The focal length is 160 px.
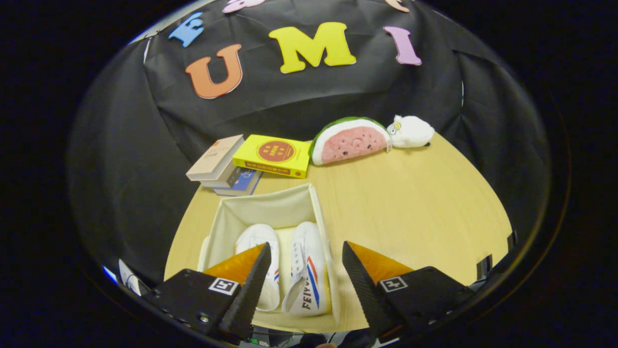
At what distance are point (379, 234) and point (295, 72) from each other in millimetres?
783

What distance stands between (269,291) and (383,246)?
0.257 m

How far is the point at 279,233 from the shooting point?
0.350 m

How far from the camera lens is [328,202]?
0.434 meters

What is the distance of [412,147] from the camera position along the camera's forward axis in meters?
0.532

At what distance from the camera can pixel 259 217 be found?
0.318 m

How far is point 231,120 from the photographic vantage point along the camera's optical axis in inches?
28.74

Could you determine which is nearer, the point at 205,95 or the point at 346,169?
the point at 346,169

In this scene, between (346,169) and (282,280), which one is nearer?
(282,280)

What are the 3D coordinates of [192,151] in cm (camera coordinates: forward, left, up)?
(80.3, 71.9, 15.9)

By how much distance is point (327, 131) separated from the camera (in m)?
0.518

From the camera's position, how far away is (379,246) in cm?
29.5

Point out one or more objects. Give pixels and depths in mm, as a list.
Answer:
- cream fabric storage box [264, 211]: 307 mm
- plush watermelon slice [350, 140]: 514 mm
- pale wooden bench [416, 200]: 371 mm
- small white plush animal [411, 131]: 493 mm

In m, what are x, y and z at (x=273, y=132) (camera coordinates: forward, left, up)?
(0.788, 0.180, 0.239)

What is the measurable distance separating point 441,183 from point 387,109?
53.4 cm

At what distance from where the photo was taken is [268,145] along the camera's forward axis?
0.579 metres

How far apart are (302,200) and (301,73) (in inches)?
26.26

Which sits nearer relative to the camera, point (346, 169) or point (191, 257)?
point (191, 257)
